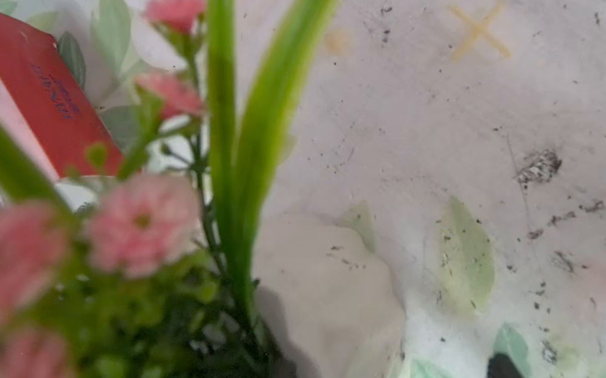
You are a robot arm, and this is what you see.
Prompt: What distance is pixel x=433, y=194 from the camera at in mm? Return JSON.
Response: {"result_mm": 168}

Prompt: Find the depth of pixel x=456, y=343. Use mm. Return JSON.
Response: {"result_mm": 164}

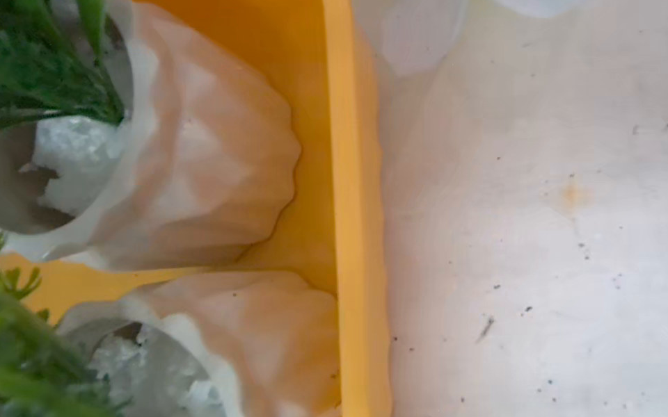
Prompt: What distance is pixel x=614, y=243 from the camera at in mm? Return JSON.
Response: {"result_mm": 164}

Prompt: Find the depth of pixel x=408, y=6. Use mm. Return JSON.
Response: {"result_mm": 209}

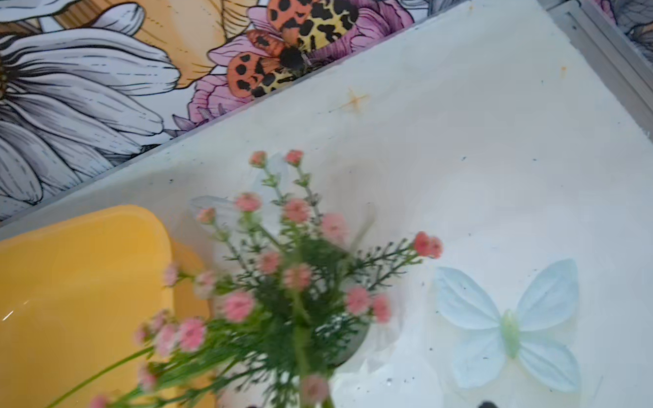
Prompt: What distance is pixel x=94, y=136 from the camera at in mm? Return JSON.
Response: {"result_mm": 399}

Prompt: Find the depth of pixel x=598, y=206. Use mm. Return JSON.
Response: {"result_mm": 239}

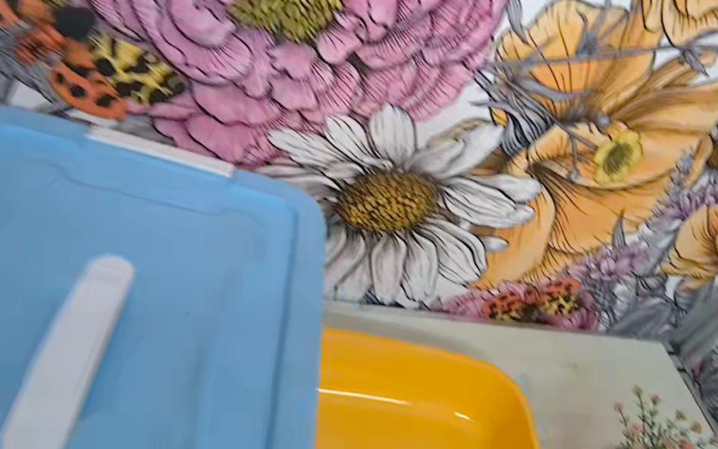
Prompt: What distance is pixel x=348, y=85 from the camera at in mm? Return JSON.
Response: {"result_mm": 467}

Prompt: Find the depth of pixel x=265, y=426. Use mm. Return JSON.
Response: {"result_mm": 284}

